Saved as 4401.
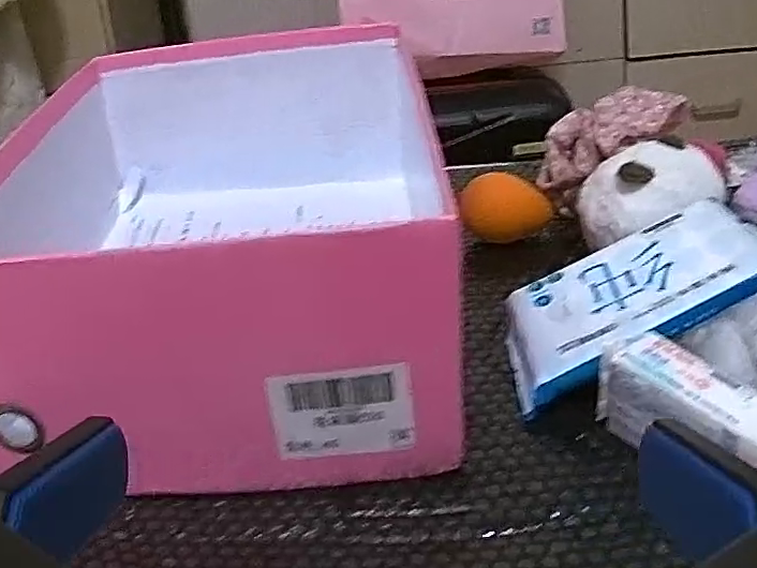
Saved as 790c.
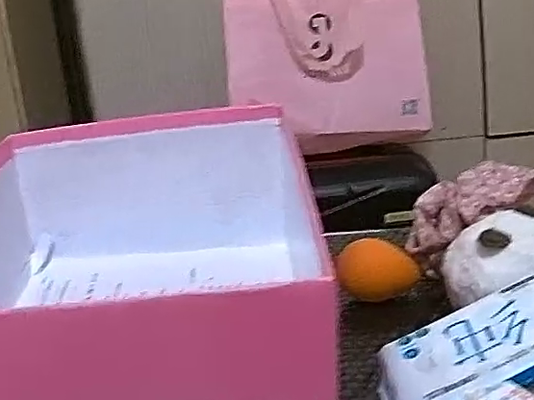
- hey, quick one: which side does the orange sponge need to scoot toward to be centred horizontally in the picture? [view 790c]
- Left
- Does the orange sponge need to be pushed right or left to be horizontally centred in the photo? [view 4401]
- Left
